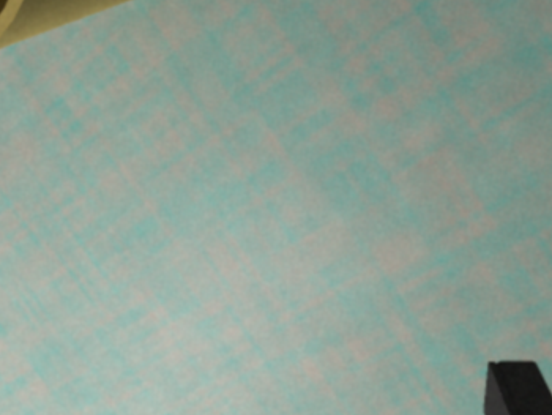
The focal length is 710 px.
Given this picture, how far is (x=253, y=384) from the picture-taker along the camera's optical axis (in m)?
0.286

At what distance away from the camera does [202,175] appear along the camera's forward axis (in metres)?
0.261

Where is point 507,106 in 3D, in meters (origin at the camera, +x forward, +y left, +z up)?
(0.214, -0.072, 0.031)

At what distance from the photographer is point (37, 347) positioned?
31.9 centimetres

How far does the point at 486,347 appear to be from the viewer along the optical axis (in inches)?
9.65

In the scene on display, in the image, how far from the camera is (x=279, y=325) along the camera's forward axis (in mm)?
272

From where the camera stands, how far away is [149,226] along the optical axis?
277 millimetres

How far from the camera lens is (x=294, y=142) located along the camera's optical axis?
9.59 inches

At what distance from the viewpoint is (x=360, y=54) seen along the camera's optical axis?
0.737ft

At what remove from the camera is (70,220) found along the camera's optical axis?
0.289m
